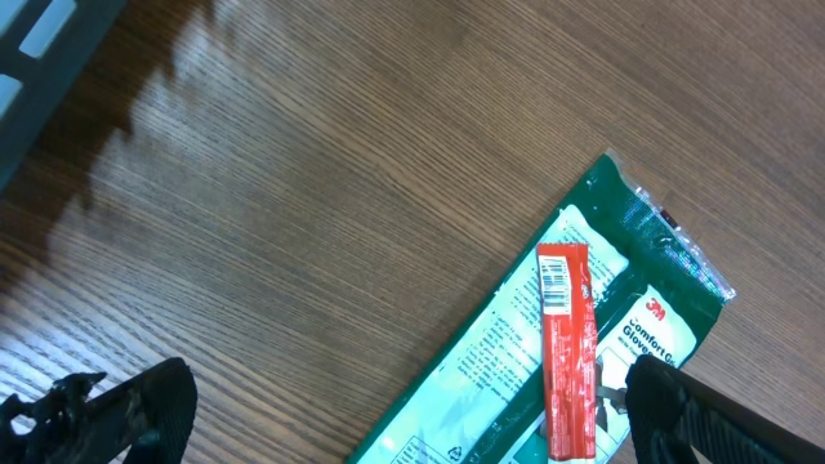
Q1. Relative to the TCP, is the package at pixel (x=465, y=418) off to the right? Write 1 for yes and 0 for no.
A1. 1

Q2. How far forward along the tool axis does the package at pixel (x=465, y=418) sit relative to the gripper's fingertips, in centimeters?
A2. roughly 9.2 cm

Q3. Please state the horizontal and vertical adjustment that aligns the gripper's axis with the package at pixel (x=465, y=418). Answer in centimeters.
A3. right by 2.9 cm and down by 12.2 cm

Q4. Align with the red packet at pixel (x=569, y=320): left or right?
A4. right

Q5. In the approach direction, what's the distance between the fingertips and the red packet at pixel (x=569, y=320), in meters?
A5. roughly 0.113 m

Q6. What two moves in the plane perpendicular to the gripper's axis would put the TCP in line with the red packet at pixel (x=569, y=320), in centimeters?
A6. right by 8.5 cm and down by 7.1 cm

